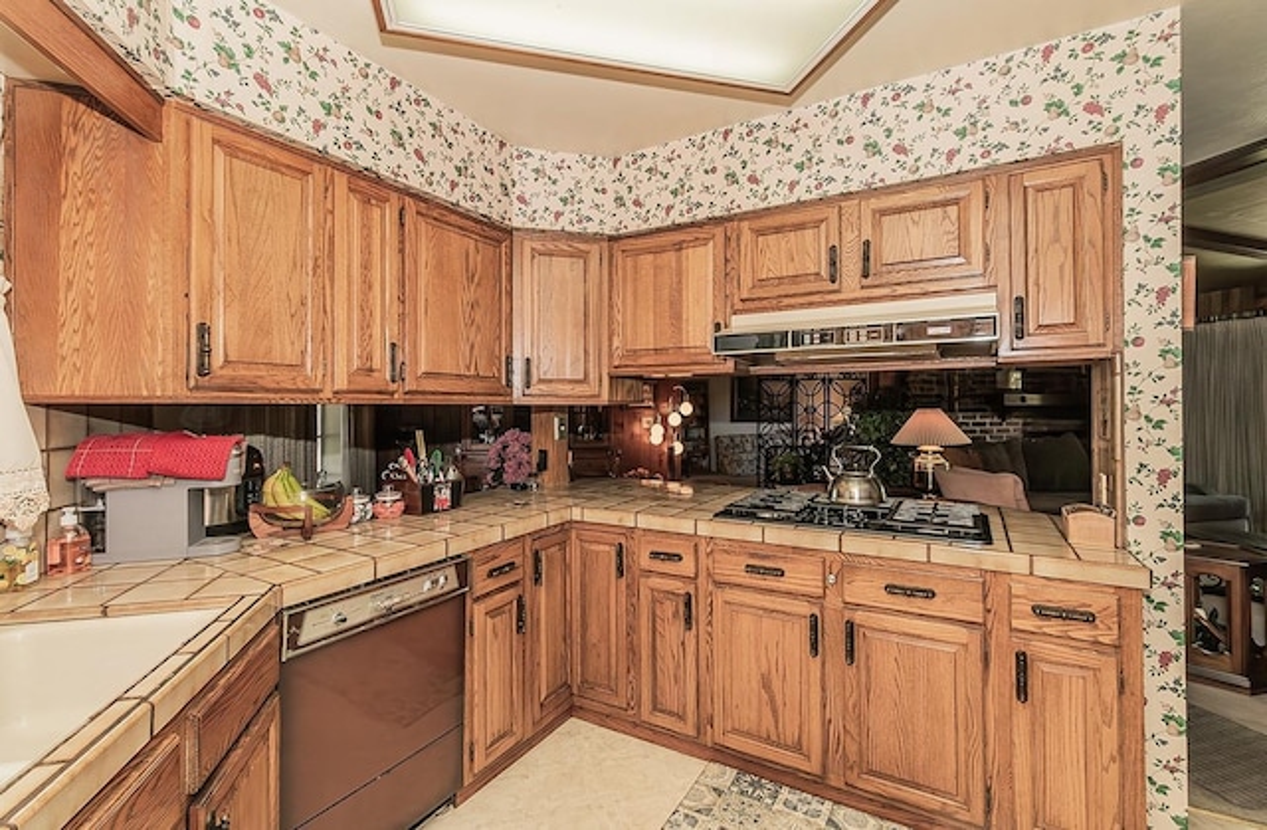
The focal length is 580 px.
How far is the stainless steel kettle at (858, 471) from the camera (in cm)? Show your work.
Edges: (826, 491), (885, 491)
True size ~ 24.2 cm
Size in pixels = 885 - 826 = 59 px
Distance = focal length * true size / size in pixels = 580 * 24.2 / 59 = 237.9 cm
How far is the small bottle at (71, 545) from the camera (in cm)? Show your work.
Edges: (70, 506), (70, 573)
True size ~ 17.4 cm
Size in pixels = 573 - 506 = 67 px
Distance = focal length * true size / size in pixels = 580 * 17.4 / 67 = 150.6 cm
